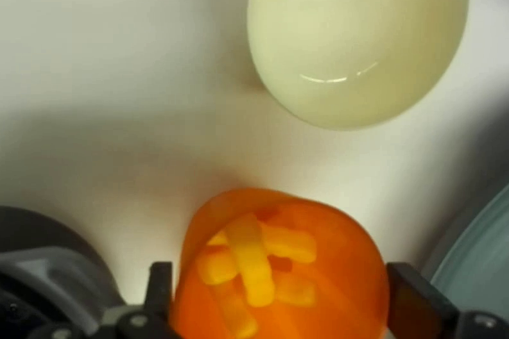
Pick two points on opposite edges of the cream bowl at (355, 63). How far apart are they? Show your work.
Actual size ~ 7.2 cm
Edges: (253, 60), (450, 60)
Size in the image = 450 - 253 = 197 px
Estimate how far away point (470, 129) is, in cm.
22.1
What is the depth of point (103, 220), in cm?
22.4
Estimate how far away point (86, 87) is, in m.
0.203
